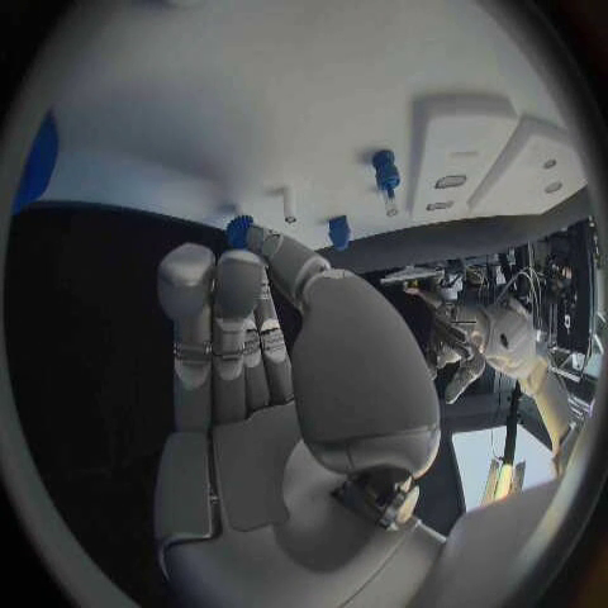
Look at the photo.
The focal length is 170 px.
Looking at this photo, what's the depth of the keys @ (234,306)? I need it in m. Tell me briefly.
I don't see the keys anywhere in the frame.

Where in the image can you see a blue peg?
(384,166)

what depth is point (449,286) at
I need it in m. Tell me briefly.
Close to 1.084 meters.

